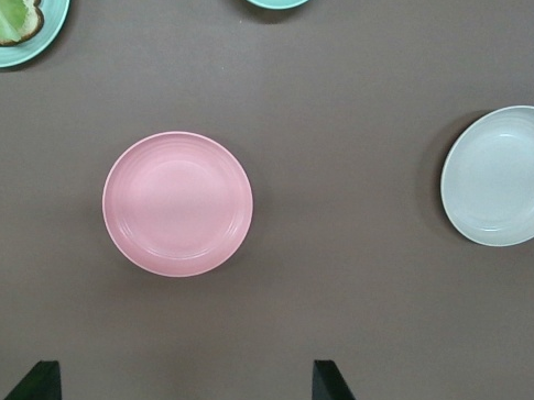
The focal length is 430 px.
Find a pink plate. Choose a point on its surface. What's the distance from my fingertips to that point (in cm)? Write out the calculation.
Where the fingertips would meet: pixel (188, 370), depth ~ 16.4 cm
Pink plate: pixel (176, 203), depth ~ 58.4 cm
Forward = object depth - fingertip depth = 58.4 - 16.4 = 42.0 cm
Right of the fingertips ~ -4.2 cm
Down from the fingertips ~ -7.0 cm
Straight-line distance = sqrt(forward**2 + right**2 + down**2) = sqrt(42.0**2 + (-4.2)**2 + (-7.0)**2) = 42.8 cm
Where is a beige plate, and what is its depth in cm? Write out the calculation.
Pixel: (505, 174)
Edge pixels: (501, 109), (501, 246)
Apparent size = 246 - 109 = 137 px
Physical size ~ 19.4 cm
Distance from the camera = focal length * physical size / apparent size = 430 * 19.4 / 137 = 60.9 cm
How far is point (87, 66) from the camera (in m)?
0.539
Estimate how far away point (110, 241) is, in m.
0.595
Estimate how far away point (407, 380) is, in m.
0.672
